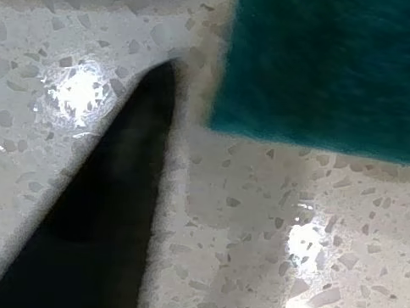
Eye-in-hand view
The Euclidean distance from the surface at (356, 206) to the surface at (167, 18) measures 6.7 centimeters.
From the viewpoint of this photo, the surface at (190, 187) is 14.2 centimeters away.
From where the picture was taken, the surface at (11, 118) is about 14.0 centimeters away.
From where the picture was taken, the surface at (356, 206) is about 13.9 centimeters away.
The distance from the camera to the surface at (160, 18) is 12.7 centimeters.
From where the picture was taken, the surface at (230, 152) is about 13.7 centimeters away.
